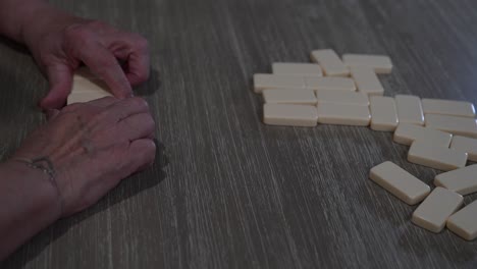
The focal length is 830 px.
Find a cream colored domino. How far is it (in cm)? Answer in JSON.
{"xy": [400, 182], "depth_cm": 62.1}
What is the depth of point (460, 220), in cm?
59.2
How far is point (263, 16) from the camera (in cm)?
82.6
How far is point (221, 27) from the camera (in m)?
0.800
